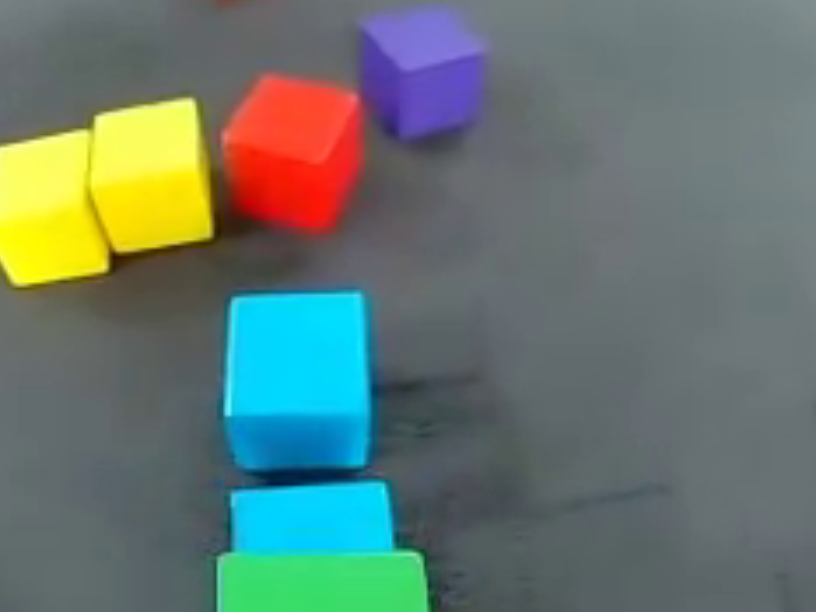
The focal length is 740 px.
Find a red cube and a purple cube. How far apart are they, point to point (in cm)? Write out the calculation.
Red cube: pixel (295, 148), depth ≈ 19.0 cm
Purple cube: pixel (418, 54), depth ≈ 21.1 cm
Gap across the image ≈ 5.2 cm
Depth gap = 21.1 - 19.0 = 2.1 cm
Total distance = √(gap across the image² + depth gap²) = √(5.2² + 2.1²) = 5.6 cm
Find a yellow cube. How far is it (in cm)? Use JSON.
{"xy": [36, 218], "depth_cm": 18.2}
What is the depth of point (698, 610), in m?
0.155
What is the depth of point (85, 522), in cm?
16.7
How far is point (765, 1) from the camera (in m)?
0.294
